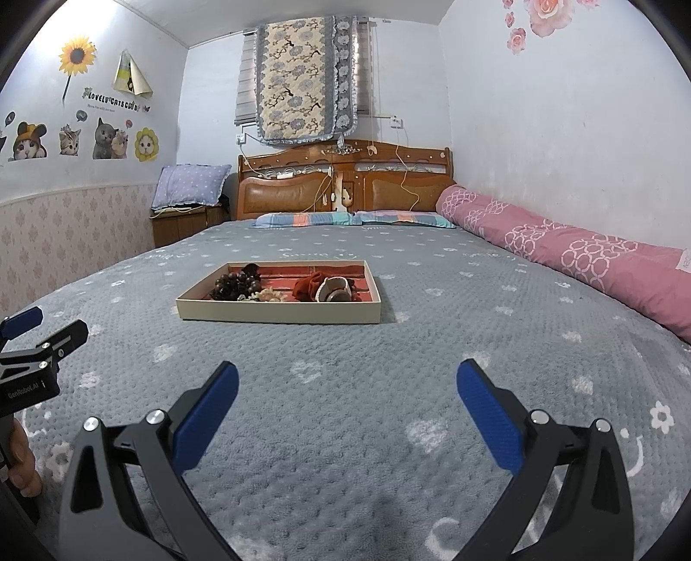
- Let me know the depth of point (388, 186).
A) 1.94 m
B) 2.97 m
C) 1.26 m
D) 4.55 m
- A
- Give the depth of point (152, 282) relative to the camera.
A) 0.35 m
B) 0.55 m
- B
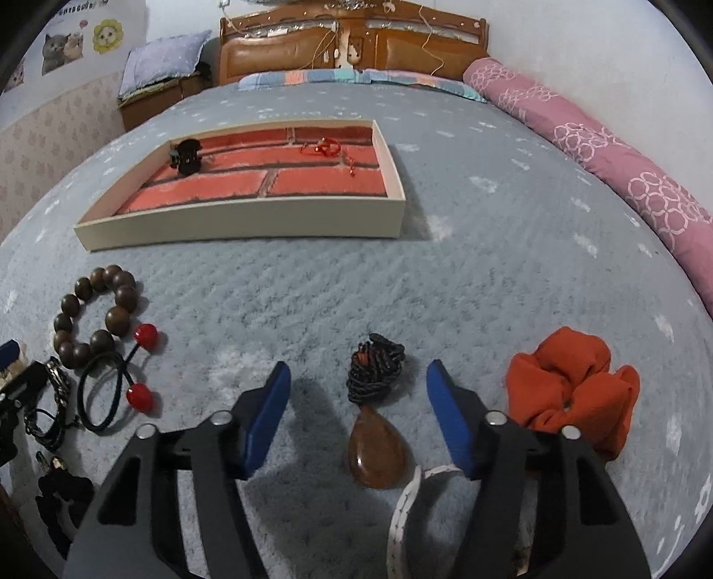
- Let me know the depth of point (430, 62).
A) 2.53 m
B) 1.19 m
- B
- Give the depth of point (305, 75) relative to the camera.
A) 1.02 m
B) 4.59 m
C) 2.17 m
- A
